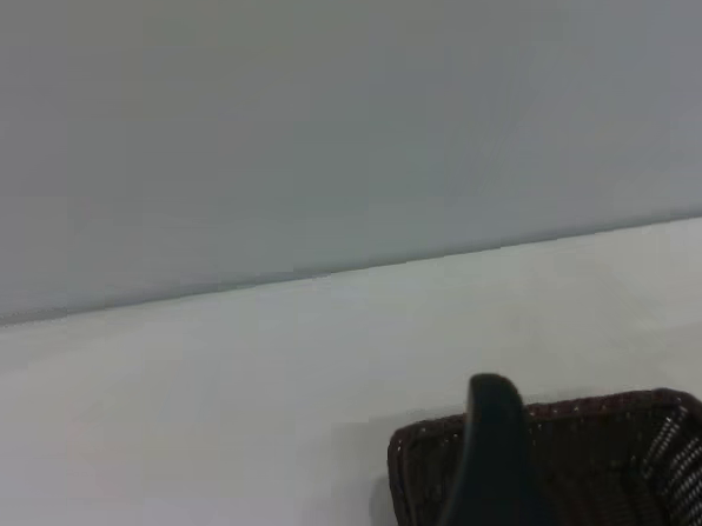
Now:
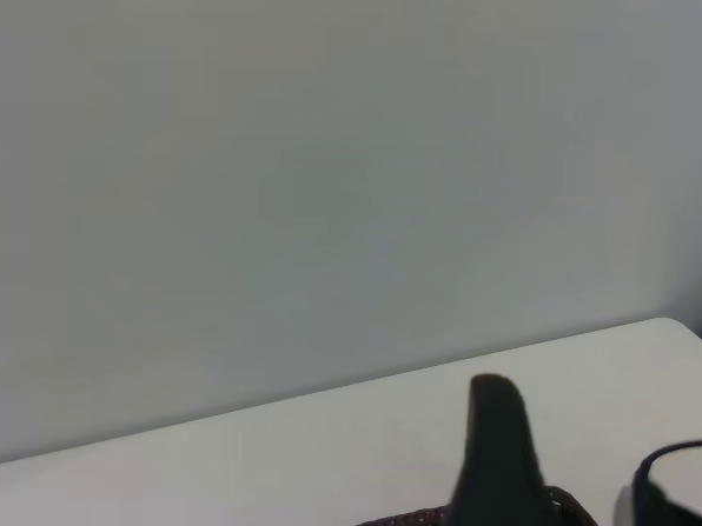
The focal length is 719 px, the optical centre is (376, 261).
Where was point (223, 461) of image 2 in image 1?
[330, 326]
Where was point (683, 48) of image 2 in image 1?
out of view
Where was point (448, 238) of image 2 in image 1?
[597, 104]
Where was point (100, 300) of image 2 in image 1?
[210, 156]
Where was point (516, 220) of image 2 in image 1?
[683, 86]
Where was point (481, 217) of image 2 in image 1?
[641, 81]
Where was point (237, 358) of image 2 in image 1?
[349, 223]
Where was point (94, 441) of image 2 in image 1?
[205, 293]
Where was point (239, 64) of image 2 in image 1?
out of view
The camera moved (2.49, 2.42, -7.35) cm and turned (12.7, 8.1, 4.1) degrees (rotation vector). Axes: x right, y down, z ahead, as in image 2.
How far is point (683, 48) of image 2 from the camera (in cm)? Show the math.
Match in image 1: out of view, so can't triangulate
Estimated depth ≈ 76.1 cm
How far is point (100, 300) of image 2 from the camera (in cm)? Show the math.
Match in image 1: (210, 156)
Lens distortion: small
With the camera's turn undone = (210, 156) rotated by (-12.7, -8.1, -4.1) degrees = (98, 332)
Shift in y = 332 − 300 = 32 px
Pixels from centre = 332 − 261 = 71 px
Depth = (focal length × move down − pixels from centre × move ahead) ÷ shift = (719 × 2.42 − 71 × (-7.35)) ÷ 32 = (1739.98 − (-521.85)) ÷ 32 = 2261.83 ÷ 32 = 70.7 cm
